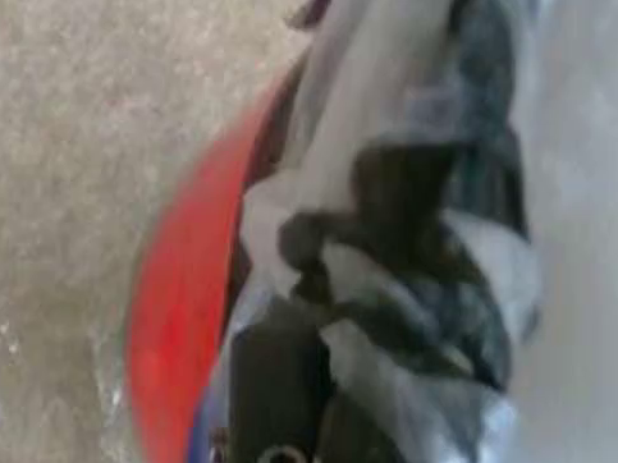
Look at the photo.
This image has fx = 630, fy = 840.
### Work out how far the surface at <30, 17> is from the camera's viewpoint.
40.0 cm

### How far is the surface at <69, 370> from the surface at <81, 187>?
8.9 cm

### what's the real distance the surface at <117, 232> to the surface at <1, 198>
7.3 cm

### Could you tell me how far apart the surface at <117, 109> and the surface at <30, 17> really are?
6.9 cm

